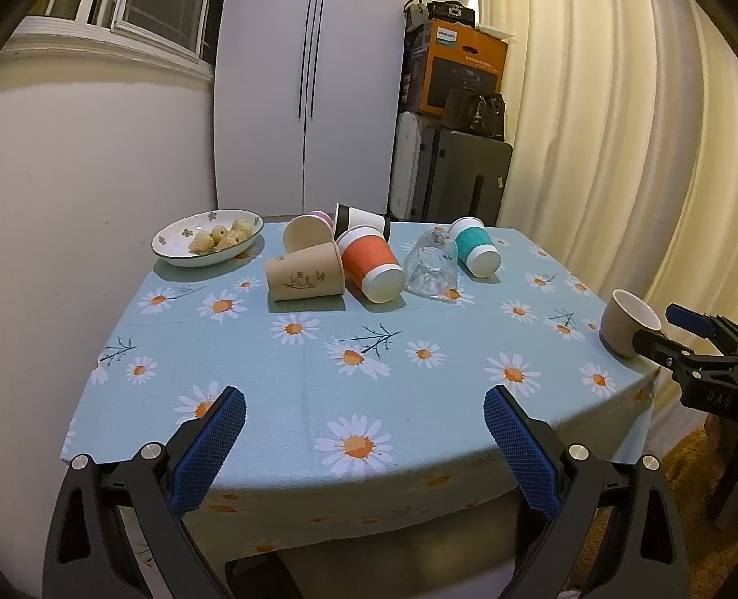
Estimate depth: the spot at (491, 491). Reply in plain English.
Seen from the camera, the spot at (491, 491) lies at a depth of 33.5 cm.

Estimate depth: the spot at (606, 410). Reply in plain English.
Seen from the camera, the spot at (606, 410) lies at a depth of 27.7 cm.

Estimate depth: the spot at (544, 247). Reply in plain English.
Seen from the camera, the spot at (544, 247) lies at a depth of 117.2 cm.

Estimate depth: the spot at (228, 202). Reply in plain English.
Seen from the camera, the spot at (228, 202) lies at a depth of 153.6 cm.

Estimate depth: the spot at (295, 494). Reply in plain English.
Seen from the camera, the spot at (295, 494) lies at a depth of 18.7 cm.

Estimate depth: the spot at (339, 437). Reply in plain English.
Seen from the camera, the spot at (339, 437) lies at a depth of 22.2 cm.

